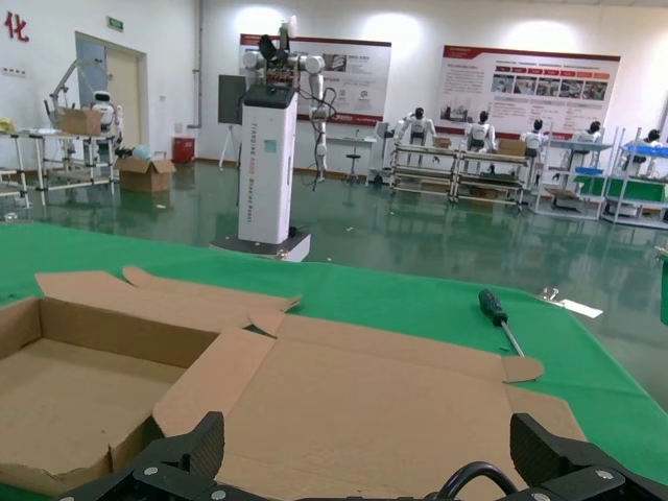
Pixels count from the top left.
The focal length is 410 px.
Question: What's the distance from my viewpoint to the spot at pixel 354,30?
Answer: ~6.13 m

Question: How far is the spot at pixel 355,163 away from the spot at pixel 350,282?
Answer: ~5.90 m

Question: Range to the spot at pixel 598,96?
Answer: ~5.75 m

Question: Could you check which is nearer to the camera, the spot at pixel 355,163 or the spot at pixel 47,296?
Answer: the spot at pixel 47,296

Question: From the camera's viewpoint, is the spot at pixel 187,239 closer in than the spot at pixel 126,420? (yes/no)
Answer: no

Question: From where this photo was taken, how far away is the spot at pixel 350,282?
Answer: ~0.75 m

